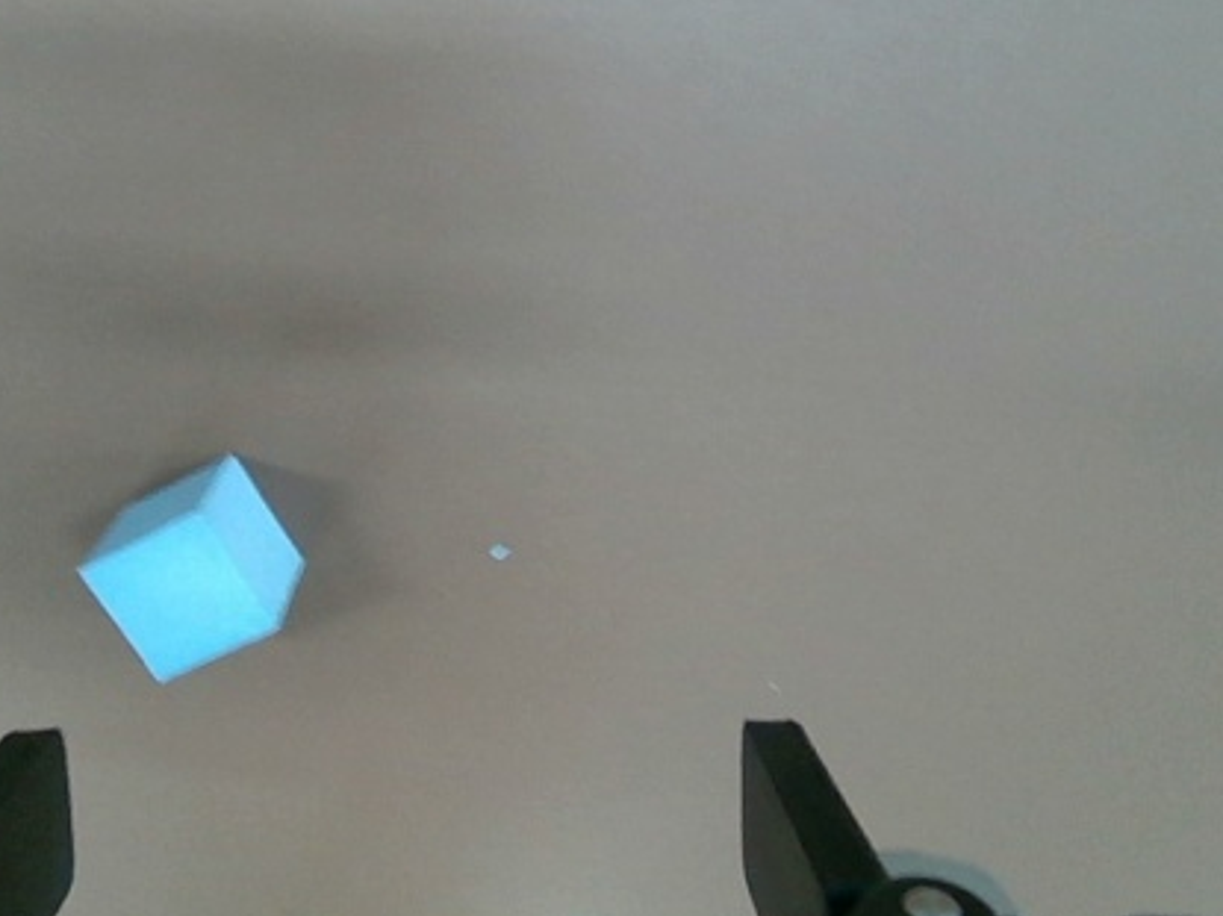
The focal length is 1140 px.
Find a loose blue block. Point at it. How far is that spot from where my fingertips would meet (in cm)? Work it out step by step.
Where the fingertips would meet: at (405, 743), depth ≈ 16.4 cm
Loose blue block: at (193, 569), depth ≈ 46.1 cm
Ahead = object depth - fingertip depth = 46.1 - 16.4 = 29.7 cm
Right of the fingertips ≈ -10.6 cm
Down from the fingertips ≈ 3.8 cm
Straight-line distance = √(ahead² + right² + down²) = √(29.7² + (-10.6)² + 3.8²) = 31.8 cm
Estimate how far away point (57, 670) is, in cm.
54.6
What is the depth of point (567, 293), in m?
0.48
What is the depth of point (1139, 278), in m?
0.47
